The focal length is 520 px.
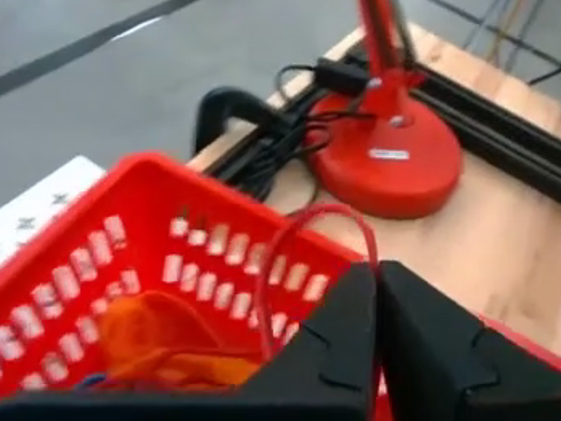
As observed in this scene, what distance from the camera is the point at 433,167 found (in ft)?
1.438

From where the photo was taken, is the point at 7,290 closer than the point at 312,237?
Yes

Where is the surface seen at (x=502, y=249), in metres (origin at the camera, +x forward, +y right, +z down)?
(0.431, 0.190, 0.034)

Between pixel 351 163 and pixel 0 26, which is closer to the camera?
pixel 351 163

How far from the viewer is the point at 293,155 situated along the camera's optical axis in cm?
43.8

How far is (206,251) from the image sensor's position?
0.176 meters

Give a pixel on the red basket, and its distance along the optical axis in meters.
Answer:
(52, 315), 0.153 meters

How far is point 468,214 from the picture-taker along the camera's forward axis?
45.1cm

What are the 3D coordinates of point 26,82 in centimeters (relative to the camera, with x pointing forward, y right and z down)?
(168.6, -78.9, -40.2)

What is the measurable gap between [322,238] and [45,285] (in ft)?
0.254

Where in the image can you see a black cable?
(277,113)

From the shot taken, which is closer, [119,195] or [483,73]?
[119,195]

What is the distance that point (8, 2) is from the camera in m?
1.935

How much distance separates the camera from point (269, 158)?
0.426 m

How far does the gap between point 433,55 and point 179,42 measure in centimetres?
153.9

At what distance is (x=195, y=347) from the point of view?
0.586 ft

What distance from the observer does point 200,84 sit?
1836mm

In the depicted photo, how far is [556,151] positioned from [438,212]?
169mm

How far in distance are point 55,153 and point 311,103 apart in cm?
124.2
